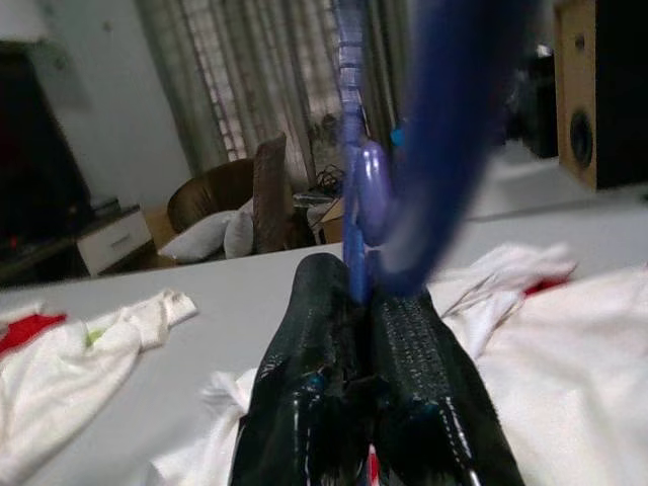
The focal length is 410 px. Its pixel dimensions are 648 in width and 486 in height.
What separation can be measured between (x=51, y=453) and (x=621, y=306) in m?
0.55

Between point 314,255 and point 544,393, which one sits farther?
point 544,393

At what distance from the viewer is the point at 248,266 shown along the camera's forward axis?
2.634ft

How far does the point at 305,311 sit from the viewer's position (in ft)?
0.24

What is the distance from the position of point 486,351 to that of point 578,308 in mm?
87

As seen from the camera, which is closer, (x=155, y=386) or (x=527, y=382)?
(x=527, y=382)

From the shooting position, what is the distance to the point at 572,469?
0.19 meters

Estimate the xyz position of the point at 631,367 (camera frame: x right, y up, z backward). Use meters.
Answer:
(0.190, -0.078, -0.249)

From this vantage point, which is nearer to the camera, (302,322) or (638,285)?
(302,322)

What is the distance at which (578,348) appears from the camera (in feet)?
0.91

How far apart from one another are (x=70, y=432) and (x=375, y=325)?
1.682 ft

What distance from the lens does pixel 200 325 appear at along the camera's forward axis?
0.61 meters

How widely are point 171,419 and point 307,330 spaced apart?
430 mm

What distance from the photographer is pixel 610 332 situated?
0.944 feet

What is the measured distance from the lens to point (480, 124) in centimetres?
6.3

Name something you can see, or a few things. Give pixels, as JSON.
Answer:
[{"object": "purple wire", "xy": [353, 152]}]

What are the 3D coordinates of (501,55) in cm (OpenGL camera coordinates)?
(2.5, 2.6, -5.8)

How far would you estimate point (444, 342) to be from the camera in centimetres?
6.7
